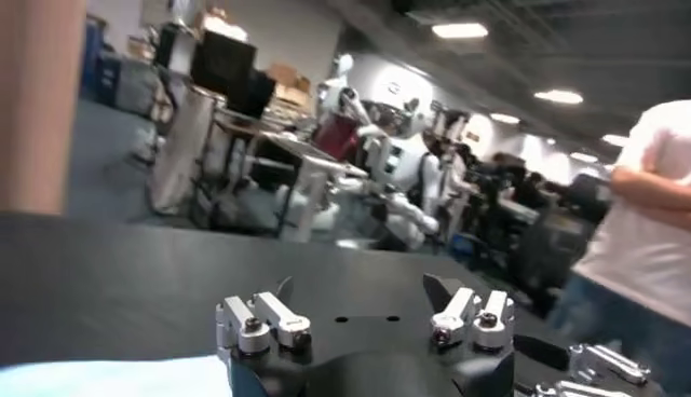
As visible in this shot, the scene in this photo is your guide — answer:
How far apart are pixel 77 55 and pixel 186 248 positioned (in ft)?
3.331

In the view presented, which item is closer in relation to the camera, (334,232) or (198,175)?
(198,175)

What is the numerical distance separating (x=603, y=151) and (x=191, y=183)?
6.419 m

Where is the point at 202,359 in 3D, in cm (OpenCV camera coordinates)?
(-13.3, 14.8, 32.7)

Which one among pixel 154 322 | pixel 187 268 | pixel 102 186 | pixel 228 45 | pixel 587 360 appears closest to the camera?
pixel 587 360

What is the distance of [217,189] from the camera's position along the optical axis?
224.6 centimetres

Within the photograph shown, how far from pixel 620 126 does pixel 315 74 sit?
5.293m

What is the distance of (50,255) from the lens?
15.63 inches

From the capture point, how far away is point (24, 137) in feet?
4.489

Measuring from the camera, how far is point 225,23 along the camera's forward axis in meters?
6.097

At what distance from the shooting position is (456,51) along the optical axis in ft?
20.451

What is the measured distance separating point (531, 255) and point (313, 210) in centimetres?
123.0

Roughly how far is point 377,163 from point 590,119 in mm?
5361

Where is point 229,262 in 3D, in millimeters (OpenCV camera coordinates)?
(-169, 91, 513)

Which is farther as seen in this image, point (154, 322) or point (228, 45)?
point (228, 45)

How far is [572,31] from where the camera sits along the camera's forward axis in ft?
15.296

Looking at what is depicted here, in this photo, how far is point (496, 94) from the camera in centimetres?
629.4

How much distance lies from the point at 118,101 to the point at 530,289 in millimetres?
5647

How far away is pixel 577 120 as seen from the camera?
5.864m

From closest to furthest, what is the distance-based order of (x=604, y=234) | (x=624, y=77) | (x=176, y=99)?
(x=604, y=234) < (x=176, y=99) < (x=624, y=77)

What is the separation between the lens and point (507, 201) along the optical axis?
2.995 metres

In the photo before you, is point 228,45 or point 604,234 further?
point 228,45

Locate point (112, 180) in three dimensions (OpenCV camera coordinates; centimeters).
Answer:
(-181.1, -14.9, 273.0)
